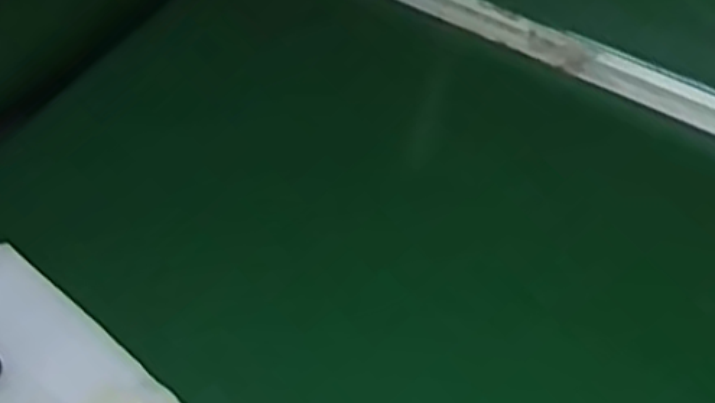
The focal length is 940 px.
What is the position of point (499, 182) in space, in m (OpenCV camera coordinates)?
(0.113, -0.016, 0.790)

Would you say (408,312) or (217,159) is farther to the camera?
(408,312)

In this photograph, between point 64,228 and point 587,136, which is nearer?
point 64,228

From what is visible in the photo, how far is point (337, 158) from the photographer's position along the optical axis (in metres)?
0.762

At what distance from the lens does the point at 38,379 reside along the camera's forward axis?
0.534 metres

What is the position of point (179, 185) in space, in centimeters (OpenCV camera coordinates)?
(-14.0, -1.2, 73.1)

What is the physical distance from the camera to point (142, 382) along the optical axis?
1.776 feet

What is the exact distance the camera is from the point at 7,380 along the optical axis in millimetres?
530

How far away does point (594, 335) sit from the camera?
812mm

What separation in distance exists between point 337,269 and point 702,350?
0.293 metres

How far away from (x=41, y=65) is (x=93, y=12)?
73 mm

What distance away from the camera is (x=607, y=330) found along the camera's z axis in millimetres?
810

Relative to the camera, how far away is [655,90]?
2.518 ft

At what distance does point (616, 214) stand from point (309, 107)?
263mm

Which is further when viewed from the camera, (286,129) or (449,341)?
(449,341)

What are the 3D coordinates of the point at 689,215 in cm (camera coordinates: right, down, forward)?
(25.7, 1.0, 78.5)

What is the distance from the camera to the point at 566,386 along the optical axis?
81.4cm

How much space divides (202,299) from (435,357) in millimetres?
205

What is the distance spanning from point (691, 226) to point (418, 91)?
23.9 centimetres

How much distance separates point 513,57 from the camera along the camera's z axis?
75.2 centimetres

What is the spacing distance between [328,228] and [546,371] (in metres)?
0.216
